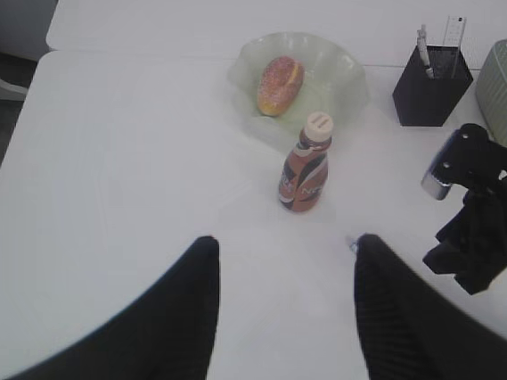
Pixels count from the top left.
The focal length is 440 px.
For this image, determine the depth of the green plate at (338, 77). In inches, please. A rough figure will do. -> The green plate at (338, 77) has a depth from the camera of 29in.
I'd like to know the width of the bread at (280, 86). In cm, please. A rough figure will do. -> The estimated width of the bread at (280, 86) is 6cm.
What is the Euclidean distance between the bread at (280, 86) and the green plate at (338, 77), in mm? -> The actual distance between the bread at (280, 86) and the green plate at (338, 77) is close to 122mm.
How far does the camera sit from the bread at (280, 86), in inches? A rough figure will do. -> From the viewpoint of this photo, the bread at (280, 86) is 26in away.
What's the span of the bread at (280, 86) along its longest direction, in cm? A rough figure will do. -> Based on the photo, the length of the bread at (280, 86) is estimated at 10cm.
